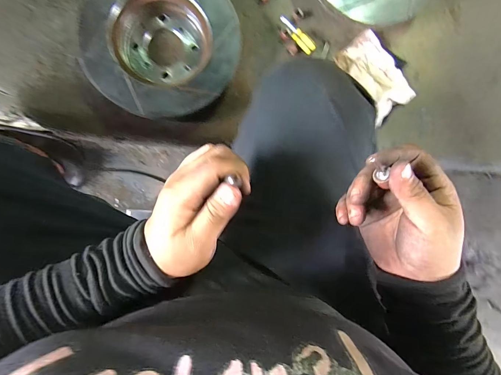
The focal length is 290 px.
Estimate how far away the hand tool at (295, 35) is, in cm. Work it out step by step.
Edges: (279, 18), (313, 51)
Physical size across the view ≈ 8.7 cm
Size in pixels = √((313 - 279)² + (51 - 18)²) = 47 px
Distance from the camera = focal length · physical size / size in pixels = 290 · 8.7 / 47 = 53.7 cm
